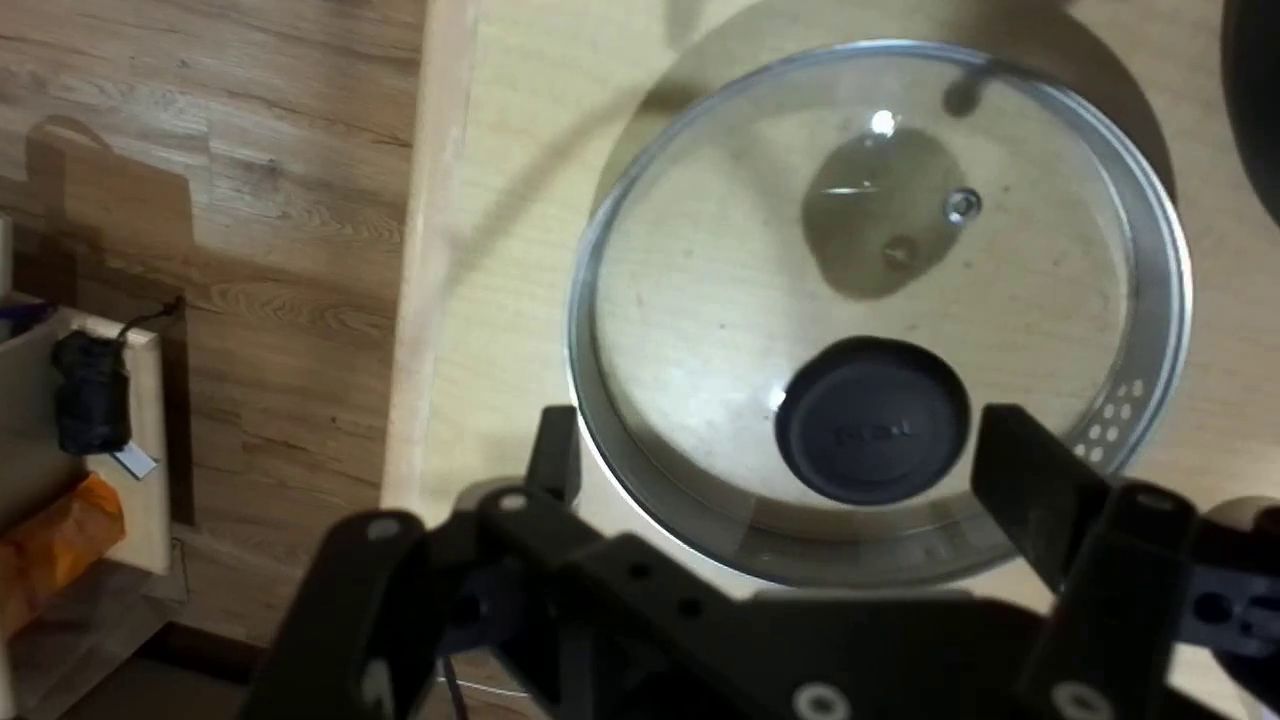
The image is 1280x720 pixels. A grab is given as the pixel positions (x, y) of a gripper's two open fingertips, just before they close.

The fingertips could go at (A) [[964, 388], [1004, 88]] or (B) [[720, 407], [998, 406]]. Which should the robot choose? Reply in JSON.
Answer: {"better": "B", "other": "finger_hits_object"}

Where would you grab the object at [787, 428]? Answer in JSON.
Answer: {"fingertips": [[742, 411], [986, 359]]}

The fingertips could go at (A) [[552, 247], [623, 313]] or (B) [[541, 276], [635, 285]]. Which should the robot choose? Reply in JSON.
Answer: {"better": "B", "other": "off_balance"}

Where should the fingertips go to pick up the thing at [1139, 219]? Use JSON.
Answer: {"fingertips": [[1100, 274], [1193, 253]]}

